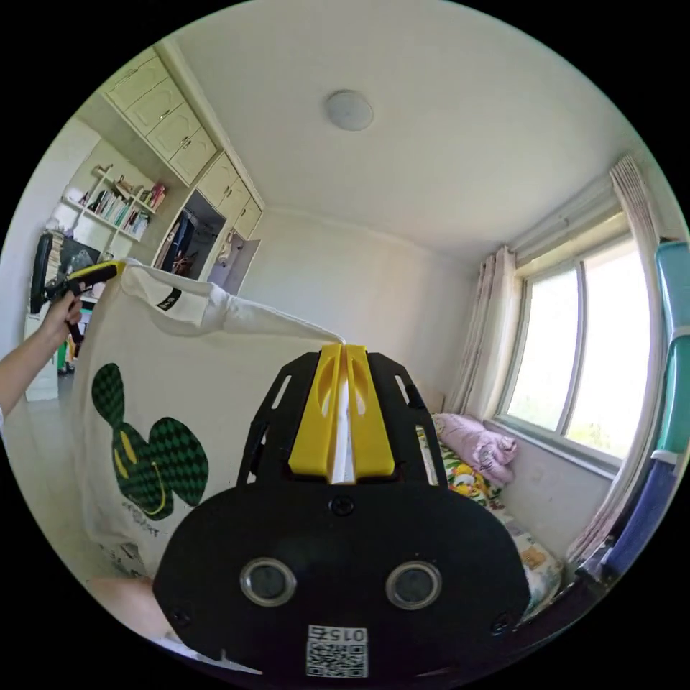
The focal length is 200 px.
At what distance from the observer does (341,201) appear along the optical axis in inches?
100.90

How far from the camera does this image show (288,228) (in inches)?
121.85

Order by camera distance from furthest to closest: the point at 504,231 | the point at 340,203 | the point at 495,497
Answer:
the point at 340,203 → the point at 504,231 → the point at 495,497

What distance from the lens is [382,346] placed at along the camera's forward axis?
10.121 feet

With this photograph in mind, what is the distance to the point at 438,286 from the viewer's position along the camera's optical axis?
303.0 centimetres

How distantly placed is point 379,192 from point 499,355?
2.545m

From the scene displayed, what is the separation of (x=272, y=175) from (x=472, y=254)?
3293 mm

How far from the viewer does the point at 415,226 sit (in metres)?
2.600

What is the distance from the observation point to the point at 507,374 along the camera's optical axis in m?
2.060

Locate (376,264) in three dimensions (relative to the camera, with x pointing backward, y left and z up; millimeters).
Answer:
(-3065, -466, 1399)

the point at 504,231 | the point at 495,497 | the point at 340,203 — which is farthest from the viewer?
the point at 340,203

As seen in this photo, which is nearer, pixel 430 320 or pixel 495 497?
pixel 495 497

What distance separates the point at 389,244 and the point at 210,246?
290.8cm

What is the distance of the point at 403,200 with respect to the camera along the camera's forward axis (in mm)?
2173

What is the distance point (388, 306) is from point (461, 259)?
1540 millimetres

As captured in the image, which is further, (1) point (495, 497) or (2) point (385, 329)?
(2) point (385, 329)

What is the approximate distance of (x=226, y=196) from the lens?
7.188ft

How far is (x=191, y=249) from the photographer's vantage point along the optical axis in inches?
99.57

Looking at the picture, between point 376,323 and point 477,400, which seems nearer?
point 477,400

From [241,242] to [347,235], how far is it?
6.231 ft

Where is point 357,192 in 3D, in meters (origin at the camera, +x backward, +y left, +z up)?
(-2.285, -0.143, 2.190)

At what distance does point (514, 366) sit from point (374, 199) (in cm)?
287.9

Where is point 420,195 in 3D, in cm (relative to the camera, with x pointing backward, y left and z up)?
(-199.9, -91.0, 194.6)
